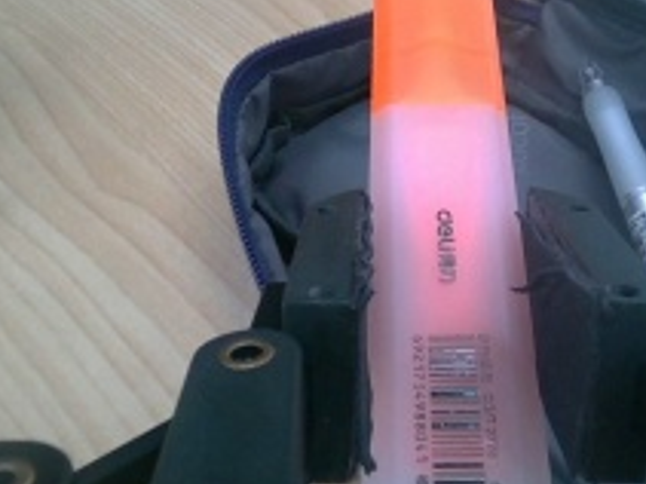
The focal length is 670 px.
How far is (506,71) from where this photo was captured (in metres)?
0.223

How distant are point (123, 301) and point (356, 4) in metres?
0.154

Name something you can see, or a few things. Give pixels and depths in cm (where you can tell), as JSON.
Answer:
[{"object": "orange highlighter", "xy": [439, 102], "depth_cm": 11.2}, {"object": "clear pen", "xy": [638, 200]}]

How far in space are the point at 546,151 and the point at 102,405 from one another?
0.145 m

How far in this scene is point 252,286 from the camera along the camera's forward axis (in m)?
0.195

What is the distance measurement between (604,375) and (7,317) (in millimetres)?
176

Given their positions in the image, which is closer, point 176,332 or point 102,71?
point 176,332

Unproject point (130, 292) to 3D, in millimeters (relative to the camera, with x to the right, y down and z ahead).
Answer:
(-55, 14, 200)

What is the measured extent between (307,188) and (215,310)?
0.043 meters

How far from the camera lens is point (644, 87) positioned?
194 millimetres

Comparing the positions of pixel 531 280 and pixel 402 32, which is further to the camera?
pixel 402 32

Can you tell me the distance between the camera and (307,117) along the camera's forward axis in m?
0.211

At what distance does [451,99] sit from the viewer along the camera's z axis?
0.369ft

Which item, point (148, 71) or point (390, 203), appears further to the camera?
point (148, 71)

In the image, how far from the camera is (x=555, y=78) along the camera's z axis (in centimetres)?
21.3

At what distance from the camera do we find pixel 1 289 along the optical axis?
0.206 metres

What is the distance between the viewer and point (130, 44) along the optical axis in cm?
27.3

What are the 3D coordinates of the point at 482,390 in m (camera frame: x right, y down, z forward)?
(0.021, 0.019, 0.086)
